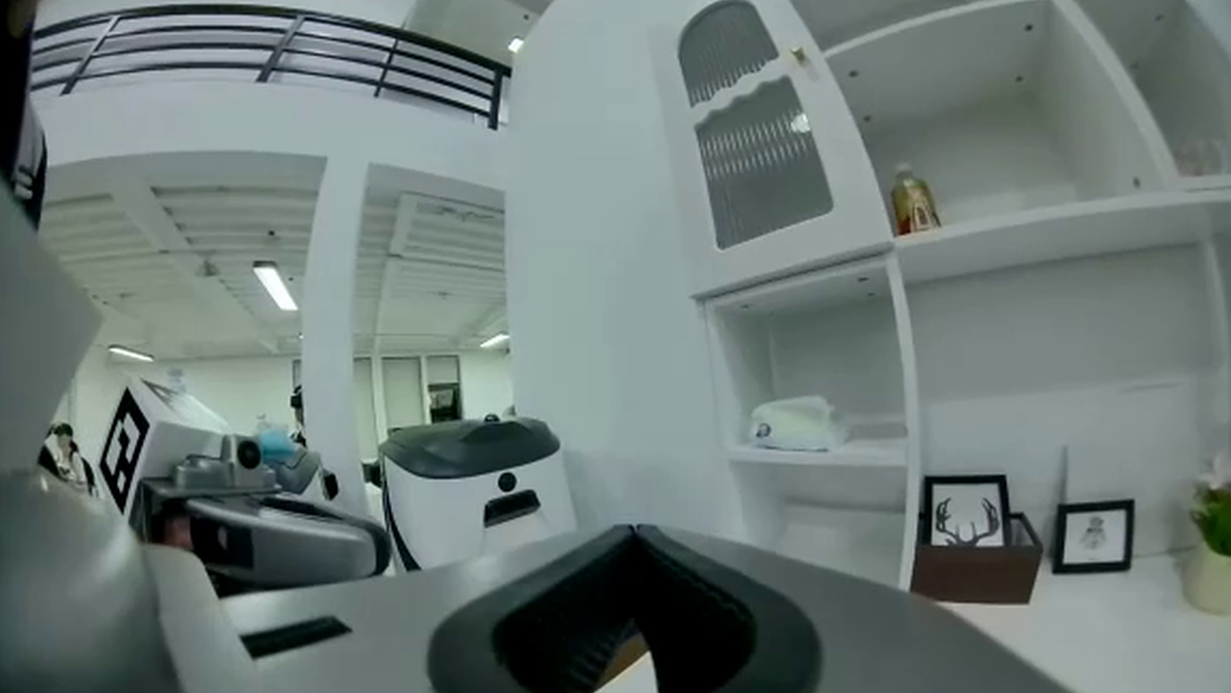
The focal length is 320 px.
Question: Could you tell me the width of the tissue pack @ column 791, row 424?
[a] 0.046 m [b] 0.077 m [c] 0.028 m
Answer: b

